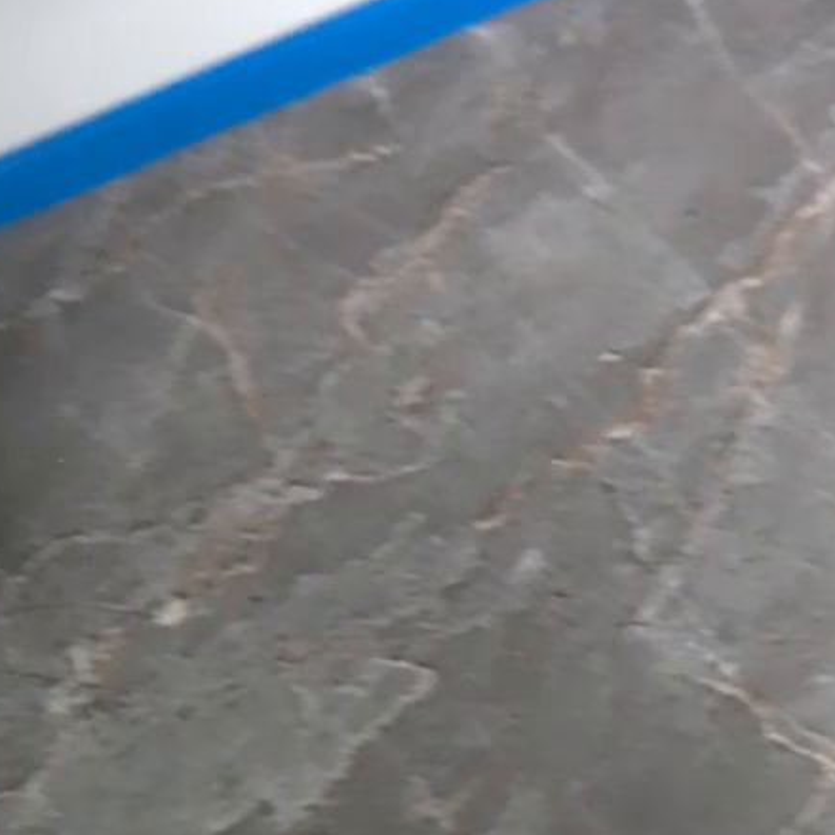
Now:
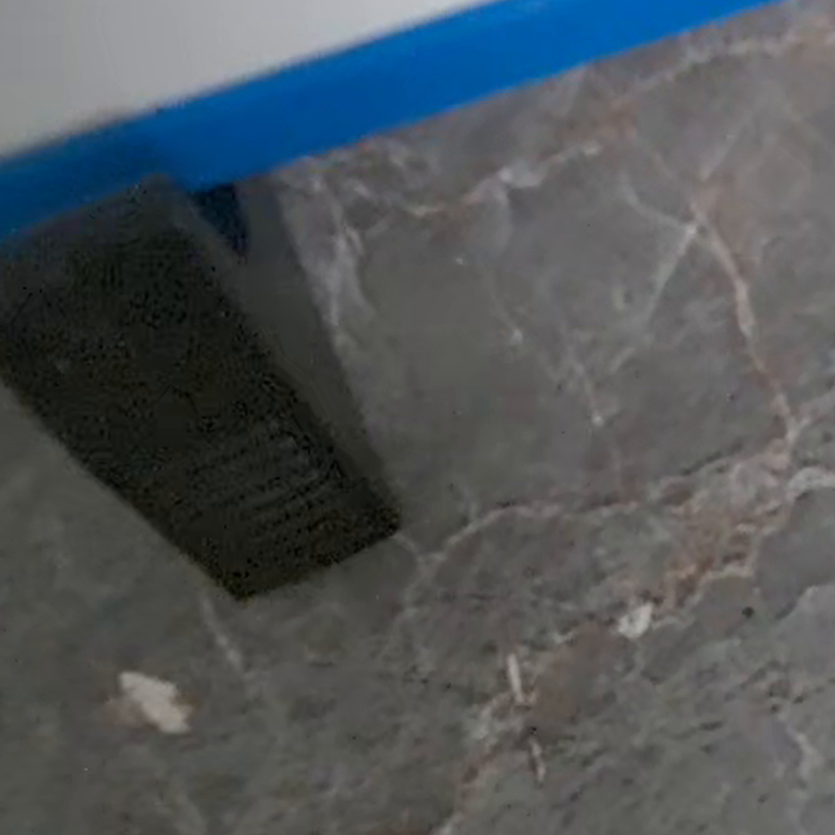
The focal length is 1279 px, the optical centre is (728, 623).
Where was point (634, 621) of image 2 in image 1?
[169, 613]
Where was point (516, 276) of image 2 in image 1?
[66, 366]
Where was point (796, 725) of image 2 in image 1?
[297, 681]
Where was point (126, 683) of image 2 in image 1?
out of view
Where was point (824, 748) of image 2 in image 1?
[321, 696]
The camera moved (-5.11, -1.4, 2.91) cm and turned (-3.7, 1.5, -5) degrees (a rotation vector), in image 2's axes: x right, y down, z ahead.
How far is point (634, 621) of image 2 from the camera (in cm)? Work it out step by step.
Match in image 1: (169, 613)
Lens distortion: small
Without the rotation = (169, 613) rotated by (3.7, -1.5, 5) degrees = (133, 479)
Parallax in x = 133 - 634 = -501 px
Pixels from centre = 133 - 728 = -595 px
Depth = (focal length · move right - pixels from centre · move ahead) / parallax = (1279 · (-5.11) - (-595) · 2.91) / (-501) = (-6535.69 - (-1731.45)) / (-501) = -4804.24 / (-501) = 9.6 cm
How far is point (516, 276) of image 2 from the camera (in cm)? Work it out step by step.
Match in image 1: (66, 366)
Lens distortion: small, but non-square pixels can throw off triangulation
Estimated depth ≈ 9.5 cm
